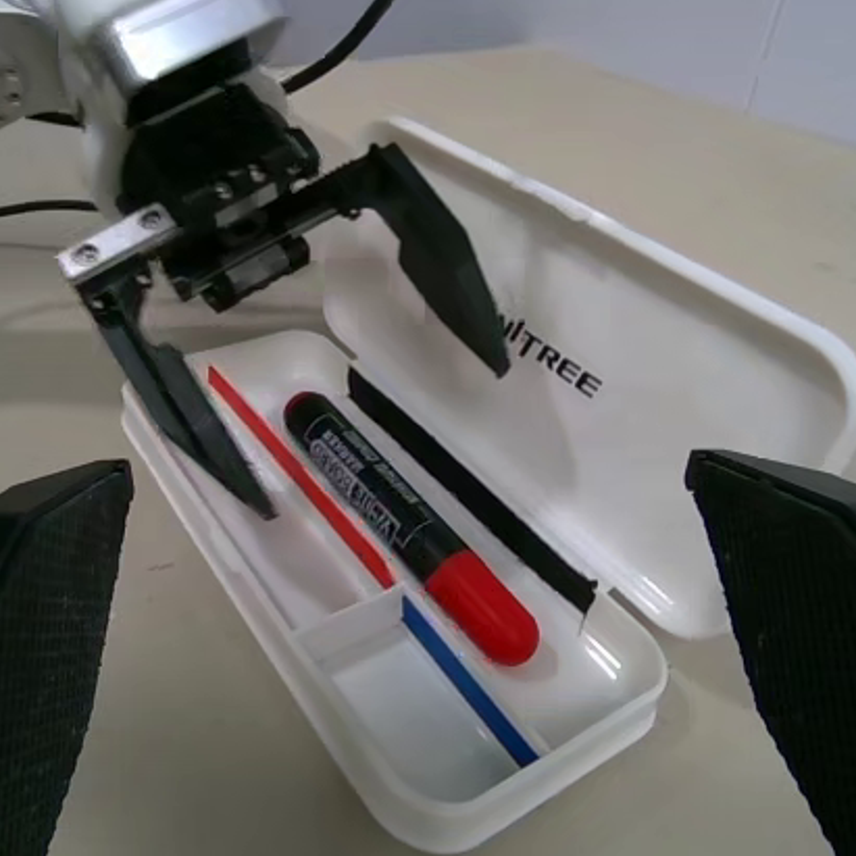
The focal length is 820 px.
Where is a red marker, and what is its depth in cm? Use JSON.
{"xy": [457, 580], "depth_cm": 23.5}
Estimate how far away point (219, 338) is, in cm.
36.8
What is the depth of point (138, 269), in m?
0.22
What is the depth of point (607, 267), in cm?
22.9
